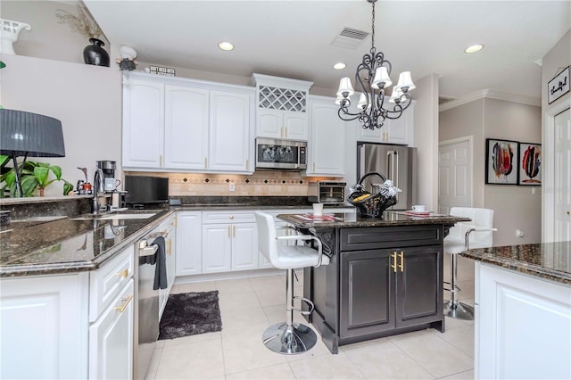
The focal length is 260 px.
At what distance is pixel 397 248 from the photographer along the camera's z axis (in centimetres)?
189

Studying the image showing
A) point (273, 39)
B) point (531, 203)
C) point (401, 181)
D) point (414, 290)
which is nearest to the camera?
point (414, 290)

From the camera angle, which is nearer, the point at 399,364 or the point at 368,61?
the point at 399,364

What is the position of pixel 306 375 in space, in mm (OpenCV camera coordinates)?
(130, 1146, 1600)

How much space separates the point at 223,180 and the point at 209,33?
1880mm

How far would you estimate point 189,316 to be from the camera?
7.59ft

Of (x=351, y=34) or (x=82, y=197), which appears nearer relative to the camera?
(x=82, y=197)

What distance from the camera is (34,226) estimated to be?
4.61ft

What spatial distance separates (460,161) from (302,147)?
3243 millimetres

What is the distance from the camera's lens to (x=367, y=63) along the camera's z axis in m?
2.37

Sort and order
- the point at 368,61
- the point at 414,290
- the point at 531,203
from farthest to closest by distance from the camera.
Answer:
1. the point at 531,203
2. the point at 368,61
3. the point at 414,290

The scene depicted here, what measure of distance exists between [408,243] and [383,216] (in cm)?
31

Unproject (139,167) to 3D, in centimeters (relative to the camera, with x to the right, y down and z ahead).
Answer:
(-179, -28, 318)

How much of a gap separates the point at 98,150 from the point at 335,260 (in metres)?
2.93

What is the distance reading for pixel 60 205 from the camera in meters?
1.79

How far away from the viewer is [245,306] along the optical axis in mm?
2553

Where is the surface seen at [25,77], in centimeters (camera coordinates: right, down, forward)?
(-274, -119, 272)

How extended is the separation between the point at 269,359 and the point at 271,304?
2.76 feet

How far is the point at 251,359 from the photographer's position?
174cm

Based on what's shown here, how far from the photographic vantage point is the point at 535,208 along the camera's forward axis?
4855mm

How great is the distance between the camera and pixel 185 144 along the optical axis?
3.35m

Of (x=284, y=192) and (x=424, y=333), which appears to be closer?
(x=424, y=333)

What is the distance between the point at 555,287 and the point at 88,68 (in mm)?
4118
